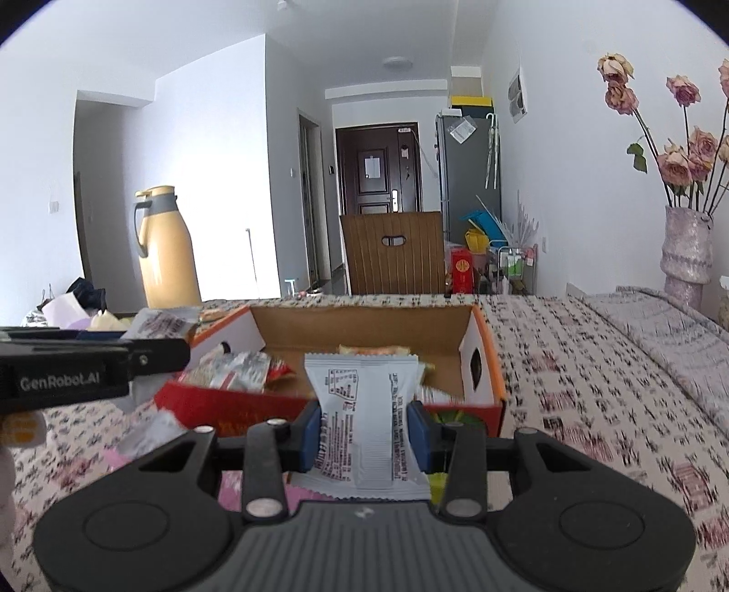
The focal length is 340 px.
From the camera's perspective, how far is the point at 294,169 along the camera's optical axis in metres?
3.061

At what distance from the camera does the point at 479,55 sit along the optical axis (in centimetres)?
240.3

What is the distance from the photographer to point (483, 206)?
2.755m

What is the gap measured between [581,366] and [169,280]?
77.8 centimetres

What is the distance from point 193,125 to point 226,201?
34.17 inches

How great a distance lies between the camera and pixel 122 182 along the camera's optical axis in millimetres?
2702

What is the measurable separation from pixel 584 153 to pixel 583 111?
0.185 meters

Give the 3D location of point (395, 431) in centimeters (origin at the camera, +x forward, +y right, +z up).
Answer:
(13.4, 1.2, -4.2)

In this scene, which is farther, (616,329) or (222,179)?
(222,179)

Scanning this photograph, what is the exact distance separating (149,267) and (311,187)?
3.484m

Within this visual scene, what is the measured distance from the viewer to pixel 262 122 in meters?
2.355

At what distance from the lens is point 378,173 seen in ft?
14.389

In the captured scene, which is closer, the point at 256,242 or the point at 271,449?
the point at 271,449

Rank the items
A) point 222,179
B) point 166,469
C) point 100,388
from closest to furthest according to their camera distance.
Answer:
point 166,469
point 100,388
point 222,179

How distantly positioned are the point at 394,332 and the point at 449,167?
277.2cm

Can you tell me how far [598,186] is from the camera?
97.8 cm

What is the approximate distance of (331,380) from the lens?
0.155 meters

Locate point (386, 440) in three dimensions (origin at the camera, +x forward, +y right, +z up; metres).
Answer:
(0.131, 0.008, -0.045)

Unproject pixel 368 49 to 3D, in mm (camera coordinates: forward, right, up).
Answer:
(2608, 26, 2872)

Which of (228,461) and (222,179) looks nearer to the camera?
(228,461)

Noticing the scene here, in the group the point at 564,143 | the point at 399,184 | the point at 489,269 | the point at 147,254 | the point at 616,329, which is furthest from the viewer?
the point at 399,184

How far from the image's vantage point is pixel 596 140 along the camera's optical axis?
2.977 feet

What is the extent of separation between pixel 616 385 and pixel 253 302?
2.401 feet
